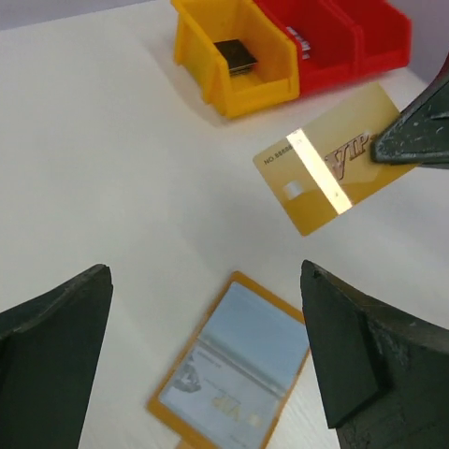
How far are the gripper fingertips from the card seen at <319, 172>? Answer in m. 0.098
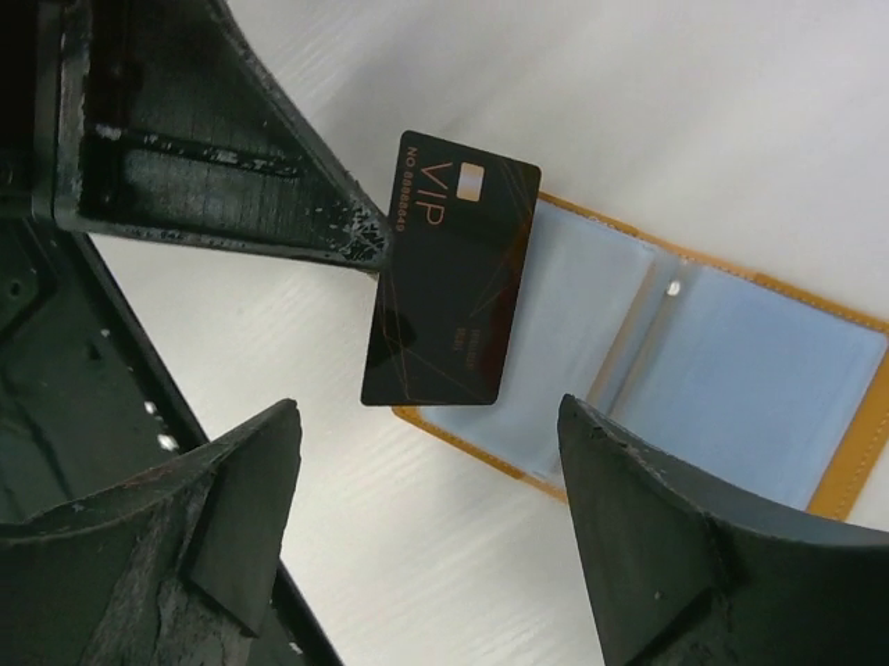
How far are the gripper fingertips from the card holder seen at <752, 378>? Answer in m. 0.112
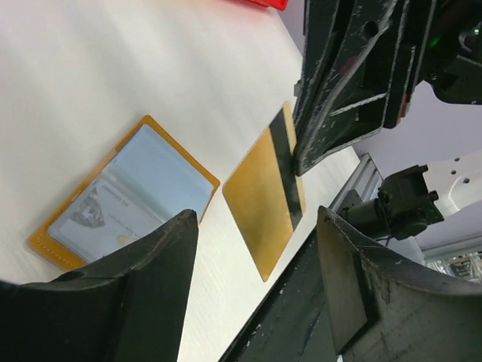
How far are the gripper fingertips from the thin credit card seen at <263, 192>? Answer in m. 0.012
